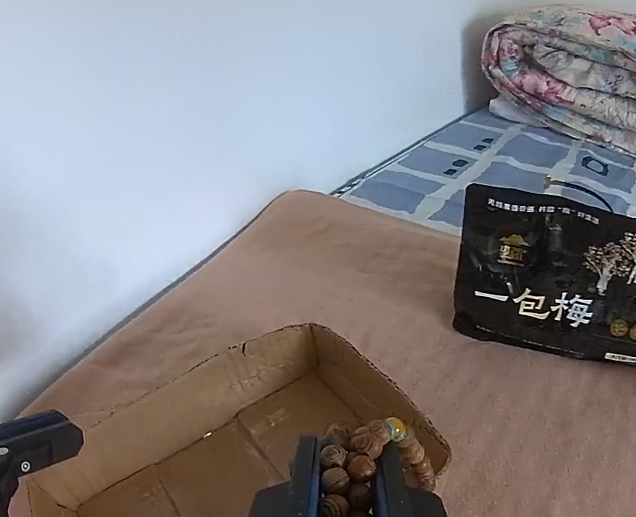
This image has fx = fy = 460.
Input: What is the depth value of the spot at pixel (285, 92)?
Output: ~59.4 centimetres
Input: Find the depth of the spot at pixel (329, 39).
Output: ~62.5 centimetres
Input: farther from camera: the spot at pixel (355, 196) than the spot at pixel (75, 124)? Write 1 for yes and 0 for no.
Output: 1
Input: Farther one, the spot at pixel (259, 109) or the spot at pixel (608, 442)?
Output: the spot at pixel (259, 109)
